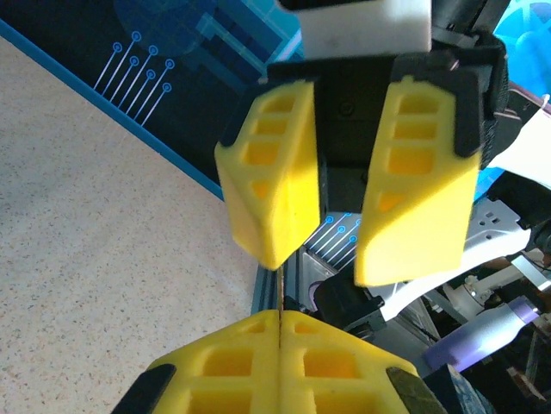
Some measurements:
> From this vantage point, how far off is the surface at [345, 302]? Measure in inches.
16 in.
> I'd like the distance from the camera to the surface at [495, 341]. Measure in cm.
68 cm.
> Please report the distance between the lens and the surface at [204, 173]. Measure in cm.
71 cm.
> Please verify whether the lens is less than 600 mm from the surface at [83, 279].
Yes.
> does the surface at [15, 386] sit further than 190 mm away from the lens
Yes.
